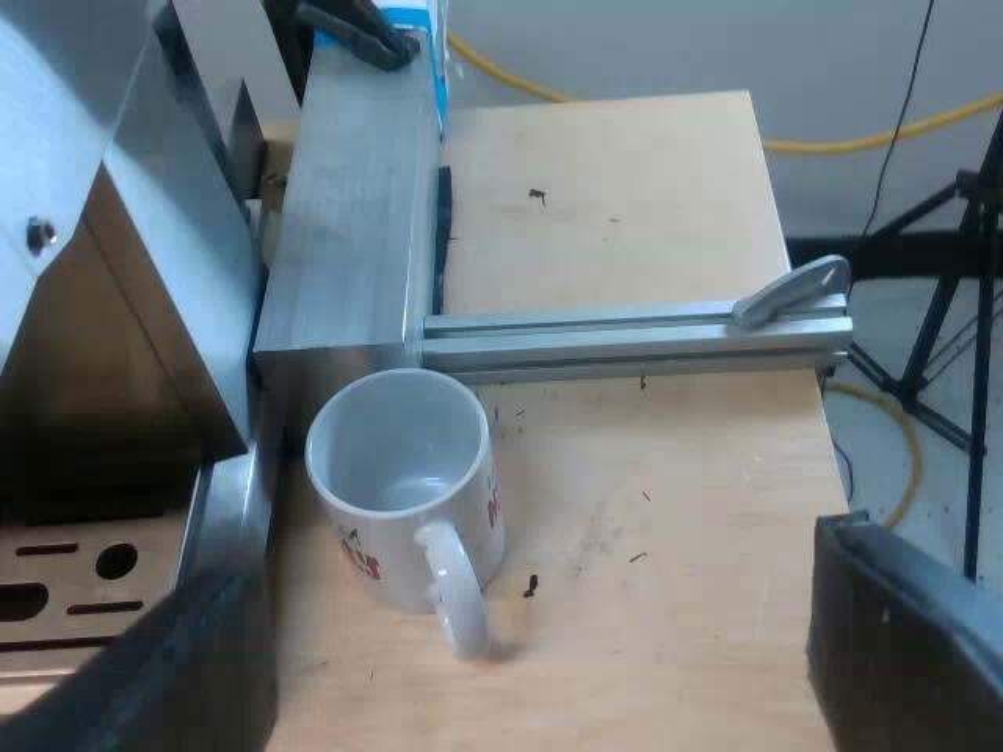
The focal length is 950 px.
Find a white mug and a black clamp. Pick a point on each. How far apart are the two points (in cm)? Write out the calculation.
White mug: pixel (405, 494), depth ≈ 47.8 cm
Black clamp: pixel (362, 30), depth ≈ 63.9 cm
Difference across the image ≈ 29.5 cm
Depth difference = 63.9 − 47.8 = 16.1 cm
Total distance = √(difference across the image² + depth difference²) = √(29.5² + 16.1²) = 33.6 cm
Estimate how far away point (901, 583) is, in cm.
9.1
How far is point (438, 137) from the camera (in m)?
0.68
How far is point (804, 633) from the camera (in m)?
0.45
